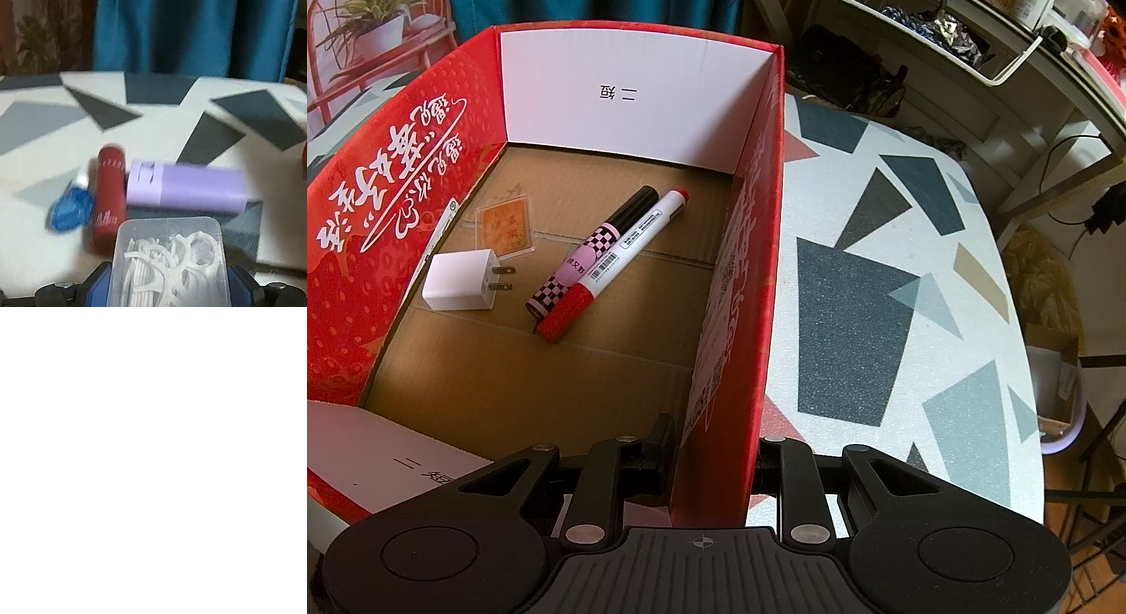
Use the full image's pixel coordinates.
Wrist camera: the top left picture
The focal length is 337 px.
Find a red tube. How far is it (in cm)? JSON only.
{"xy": [109, 197], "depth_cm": 21.9}
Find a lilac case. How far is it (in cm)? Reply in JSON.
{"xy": [187, 187], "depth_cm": 23.4}
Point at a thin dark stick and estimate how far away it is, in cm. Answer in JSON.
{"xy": [279, 271], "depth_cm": 20.7}
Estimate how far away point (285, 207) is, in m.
0.257
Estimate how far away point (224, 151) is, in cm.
31.0
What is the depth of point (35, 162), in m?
0.273
